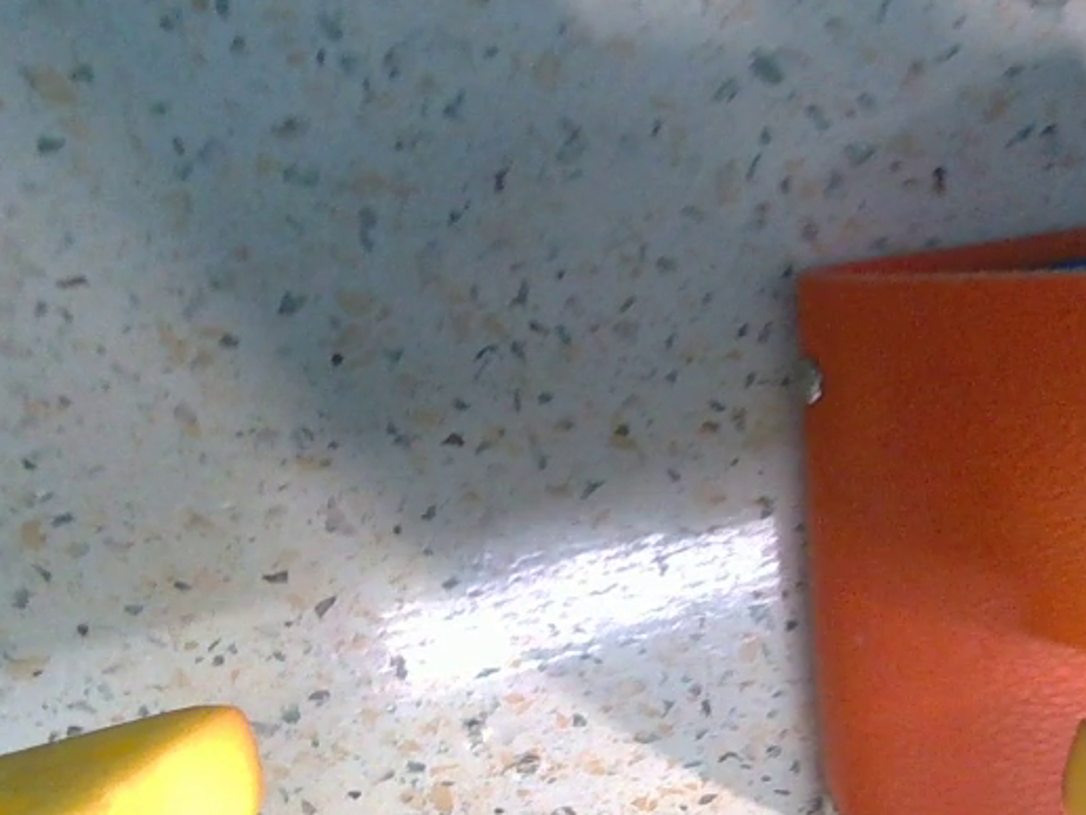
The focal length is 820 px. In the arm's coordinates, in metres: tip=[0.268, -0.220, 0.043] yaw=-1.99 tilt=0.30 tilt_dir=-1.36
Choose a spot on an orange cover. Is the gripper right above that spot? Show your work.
Orange cover: pixel (1063, 463)
Where the gripper would land: (605, 618)
Error right in the picture ~ 0.054 m
Error up in the picture ~ 0.028 m
Picture right, in the arm's axes = (cos(yaw), sin(yaw)) = (cos(-1.99), sin(-1.99)) = (-0.407, -0.913)
Picture up, in the arm's axes = (-sin(yaw), cos(yaw)) = (0.913, -0.407)
Move = error right * picture right + error up * picture up = 0.054 * (-0.407, -0.913) + 0.028 * (0.913, -0.407) = (0.004, -0.061) m
New position = tip + move = (0.268, -0.220) + (0.004, -0.061) = (0.272, -0.281) m
Length of the move = sqrt(0.004**2 + (-0.061)**2) = 0.061 m
Lined up (within 0.02 m)? 0.061 >= 0.02, so no
